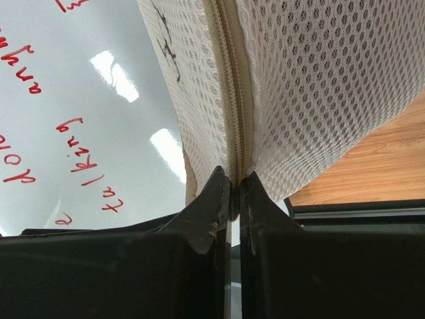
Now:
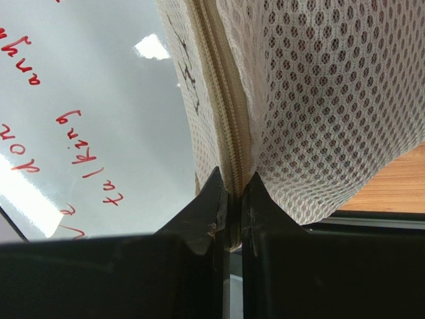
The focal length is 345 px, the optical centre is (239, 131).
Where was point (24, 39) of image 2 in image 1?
[27, 48]
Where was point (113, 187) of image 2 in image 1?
[113, 193]
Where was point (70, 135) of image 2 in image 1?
[70, 142]
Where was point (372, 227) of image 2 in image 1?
[361, 217]
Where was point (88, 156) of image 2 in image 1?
[89, 163]
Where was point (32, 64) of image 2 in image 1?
[34, 72]
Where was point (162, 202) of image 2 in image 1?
[162, 206]
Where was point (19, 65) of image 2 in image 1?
[19, 74]
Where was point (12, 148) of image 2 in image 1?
[6, 159]
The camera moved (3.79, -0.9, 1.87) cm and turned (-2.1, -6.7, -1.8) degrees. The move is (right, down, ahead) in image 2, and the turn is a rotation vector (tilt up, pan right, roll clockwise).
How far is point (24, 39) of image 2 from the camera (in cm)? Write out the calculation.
Match in image 1: (27, 48)
Lens distortion: small
Corrected for the turn = (27, 48) rotated by (2.1, 6.7, 1.8) degrees = (80, 34)
Shift in x = 80 − 24 = 56 px
Pixels from centre = 80 − 239 = -159 px
Depth = (focal length × move right − pixels from centre × move ahead) ÷ shift = (345 × 3.79 − (-159) × 1.87) ÷ 56 = (1307.55 − (-297.33)) ÷ 56 = 1604.88 ÷ 56 = 28.7 cm
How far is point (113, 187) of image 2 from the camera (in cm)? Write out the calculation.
Match in image 1: (113, 193)
Lens distortion: small
Corrected for the turn = (113, 193) rotated by (2.1, 6.7, 1.8) degrees = (156, 175)
Shift in x = 156 − 113 = 43 px
Pixels from centre = 156 − 239 = -83 px
Depth = (focal length × move right − pixels from centre × move ahead) ÷ shift = (345 × 3.79 − (-83) × 1.87) ÷ 43 = (1307.55 − (-155.21)) ÷ 43 = 1462.76 ÷ 43 = 34.0 cm
